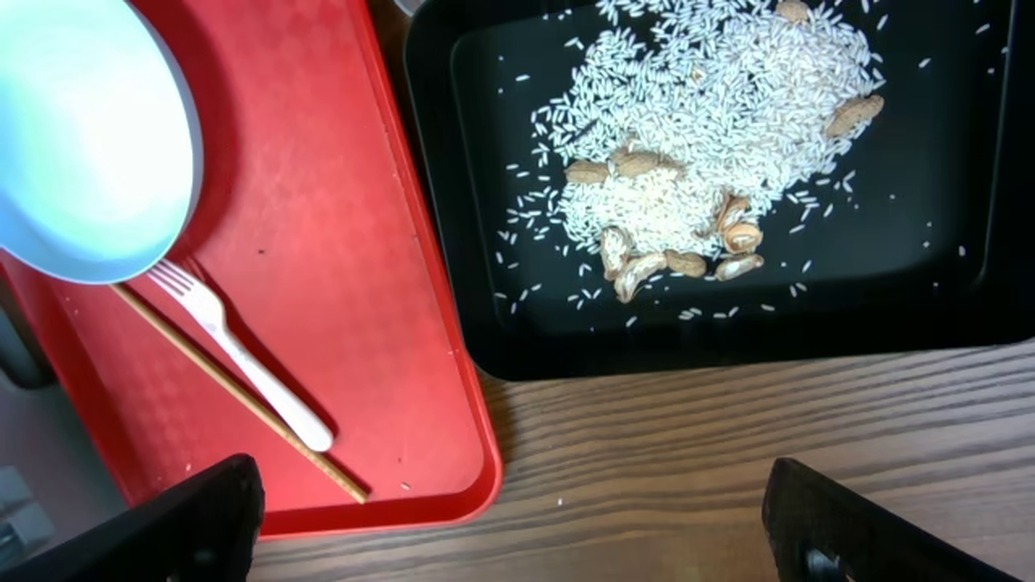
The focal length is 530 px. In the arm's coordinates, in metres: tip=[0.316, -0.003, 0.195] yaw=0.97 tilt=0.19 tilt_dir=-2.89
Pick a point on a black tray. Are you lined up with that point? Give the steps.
Black tray: at (899, 298)
Spot straight below the gripper: (567, 245)
Gap right in the image ≈ 0.169 m
Gap up in the image ≈ -0.020 m
Image right, in the arm's axes = (cos(yaw), sin(yaw)) = (cos(0.97), sin(0.97)) = (0.565, 0.825)
Image up, in the arm's axes = (-sin(yaw), cos(yaw)) = (-0.825, 0.565)
Move = gap right * image right + gap up * image up = 0.169 * (0.565, 0.825) + (-0.020) * (-0.825, 0.565) = (0.112, 0.128) m
Target = tip + move = (0.316, -0.003) + (0.112, 0.128) = (0.428, 0.125) m
Length of the move = sqrt(0.112^2 + 0.128^2) = 0.170 m
Lined up (within 0.02 m)? 0.170 >= 0.02, so no
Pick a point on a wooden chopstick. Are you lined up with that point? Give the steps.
Wooden chopstick: at (167, 330)
Spot straight below the gripper: (567, 245)
Gap right in the image ≈ -0.263 m
Gap up in the image ≈ -0.070 m
Image right, in the arm's axes = (cos(yaw), sin(yaw)) = (cos(0.97), sin(0.97)) = (0.565, 0.825)
Image up, in the arm's axes = (-sin(yaw), cos(yaw)) = (-0.825, 0.565)
Move = gap right * image right + gap up * image up = -0.263 * (0.565, 0.825) + (-0.070) * (-0.825, 0.565) = (-0.091, -0.257) m
Target = tip + move = (0.316, -0.003) + (-0.091, -0.257) = (0.225, -0.260) m
Length of the move = sqrt((-0.091)^2 + (-0.257)^2) = 0.273 m
Lined up (within 0.02 m)? 0.273 >= 0.02, so no
